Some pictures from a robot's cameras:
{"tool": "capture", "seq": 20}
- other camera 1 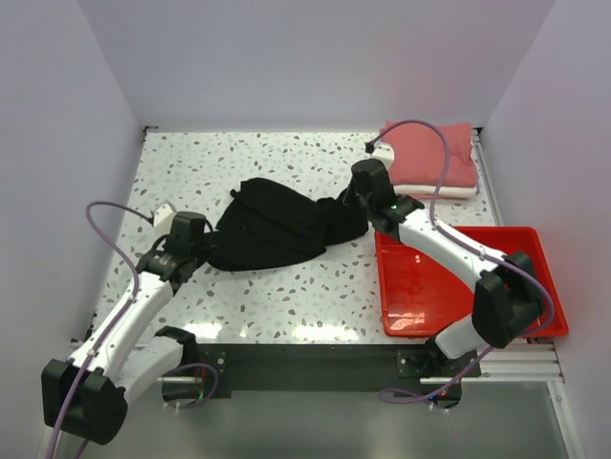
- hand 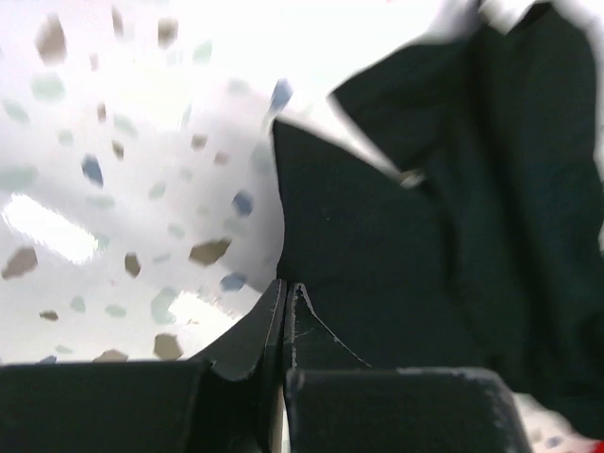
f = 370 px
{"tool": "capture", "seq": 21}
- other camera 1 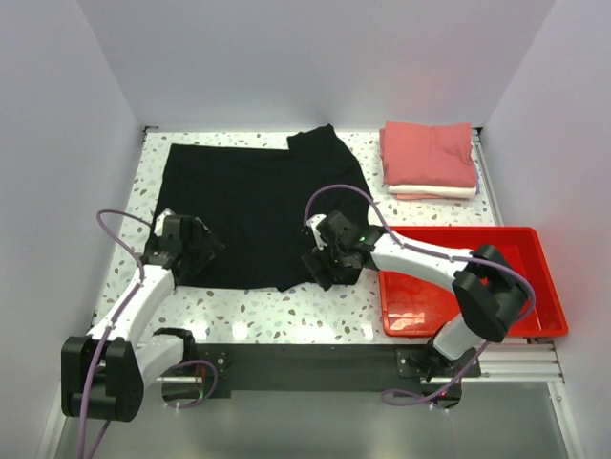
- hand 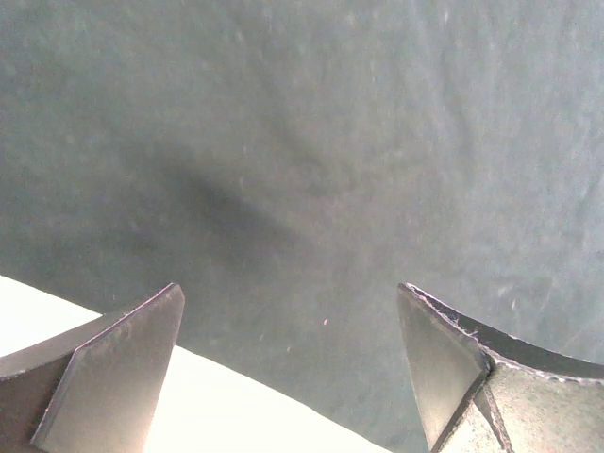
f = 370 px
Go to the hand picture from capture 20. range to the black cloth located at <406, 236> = 10.3 inches
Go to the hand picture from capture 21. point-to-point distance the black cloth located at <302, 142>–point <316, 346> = 4.8 inches
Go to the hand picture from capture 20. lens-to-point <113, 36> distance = 7.9 inches
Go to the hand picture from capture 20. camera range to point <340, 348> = 3.2 inches
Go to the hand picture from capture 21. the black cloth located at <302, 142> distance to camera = 7.2 inches
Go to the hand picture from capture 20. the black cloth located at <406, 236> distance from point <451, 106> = 4.1 inches
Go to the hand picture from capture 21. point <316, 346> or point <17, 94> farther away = point <316, 346>
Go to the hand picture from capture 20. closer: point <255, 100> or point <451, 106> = point <255, 100>
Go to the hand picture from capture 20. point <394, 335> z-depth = 10.7 inches
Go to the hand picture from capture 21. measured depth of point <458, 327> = 3.7 inches
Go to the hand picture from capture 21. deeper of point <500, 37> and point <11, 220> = point <500, 37>
